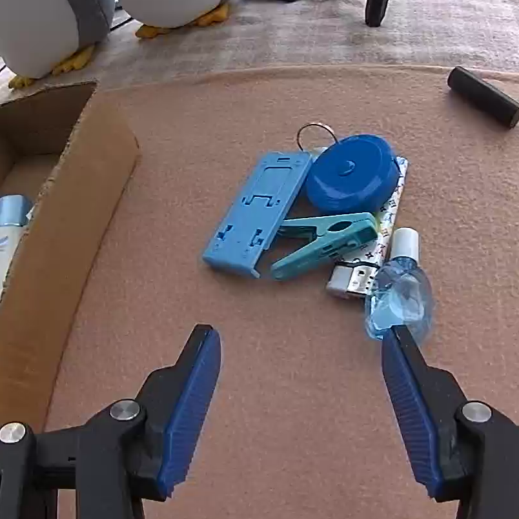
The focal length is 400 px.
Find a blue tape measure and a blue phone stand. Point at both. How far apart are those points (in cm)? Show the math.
Blue tape measure: pixel (350, 177), depth ~ 19.5 cm
Blue phone stand: pixel (256, 213), depth ~ 20.8 cm
Gap across the image ~ 5.0 cm
Depth gap = 20.8 - 19.5 = 1.3 cm
Total distance = sqrt(gap across the image**2 + depth gap**2) = sqrt(5.0**2 + 1.3**2) = 5.2 cm
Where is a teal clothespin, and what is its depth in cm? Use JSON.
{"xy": [324, 245], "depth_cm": 18.3}
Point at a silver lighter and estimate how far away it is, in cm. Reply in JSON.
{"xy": [350, 281], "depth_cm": 18.2}
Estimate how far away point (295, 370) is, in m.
0.176
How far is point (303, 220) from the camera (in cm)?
19.7
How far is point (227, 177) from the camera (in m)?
0.239
